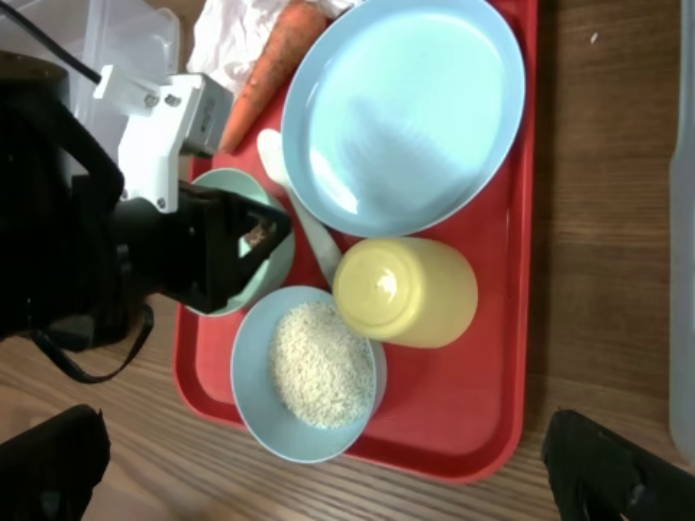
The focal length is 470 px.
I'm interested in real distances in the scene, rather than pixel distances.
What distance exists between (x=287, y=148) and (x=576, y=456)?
331mm

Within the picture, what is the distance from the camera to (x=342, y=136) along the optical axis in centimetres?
37.4

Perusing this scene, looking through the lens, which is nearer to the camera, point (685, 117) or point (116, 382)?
point (685, 117)

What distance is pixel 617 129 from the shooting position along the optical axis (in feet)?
0.946

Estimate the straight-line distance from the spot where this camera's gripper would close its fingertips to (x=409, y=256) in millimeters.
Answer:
165

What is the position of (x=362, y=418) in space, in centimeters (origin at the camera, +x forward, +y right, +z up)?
(33.2, 1.0, -11.2)

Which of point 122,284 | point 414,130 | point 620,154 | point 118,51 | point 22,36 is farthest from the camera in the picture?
point 22,36

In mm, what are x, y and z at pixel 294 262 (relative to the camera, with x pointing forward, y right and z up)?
(388, -44, -2)

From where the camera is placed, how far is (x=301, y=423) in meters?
0.356

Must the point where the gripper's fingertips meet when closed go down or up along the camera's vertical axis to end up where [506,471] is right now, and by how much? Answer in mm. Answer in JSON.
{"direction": "down", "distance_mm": 97}

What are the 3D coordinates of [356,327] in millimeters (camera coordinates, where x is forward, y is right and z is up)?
(264, 5, -38)

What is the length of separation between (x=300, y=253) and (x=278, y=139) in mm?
99

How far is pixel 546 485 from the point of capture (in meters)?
0.287

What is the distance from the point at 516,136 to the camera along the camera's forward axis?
0.310 m

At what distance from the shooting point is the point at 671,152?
275 mm

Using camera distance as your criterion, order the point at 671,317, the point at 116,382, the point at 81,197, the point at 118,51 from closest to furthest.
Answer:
the point at 81,197
the point at 671,317
the point at 118,51
the point at 116,382

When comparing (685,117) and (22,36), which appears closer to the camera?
(685,117)

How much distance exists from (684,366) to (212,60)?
1.371ft

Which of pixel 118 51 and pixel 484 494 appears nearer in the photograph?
pixel 484 494

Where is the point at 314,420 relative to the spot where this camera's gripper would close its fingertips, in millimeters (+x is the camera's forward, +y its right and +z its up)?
(259, -20, -86)

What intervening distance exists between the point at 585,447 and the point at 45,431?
0.092 metres

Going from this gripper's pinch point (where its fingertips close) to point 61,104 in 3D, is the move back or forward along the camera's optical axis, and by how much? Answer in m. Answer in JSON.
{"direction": "forward", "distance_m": 0.086}

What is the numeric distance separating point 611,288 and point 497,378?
3.40 inches

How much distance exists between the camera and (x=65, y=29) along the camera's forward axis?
0.523 meters

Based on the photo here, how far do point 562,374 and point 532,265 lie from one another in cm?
6.8

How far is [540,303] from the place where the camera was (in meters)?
0.299

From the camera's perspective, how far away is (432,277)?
0.823ft
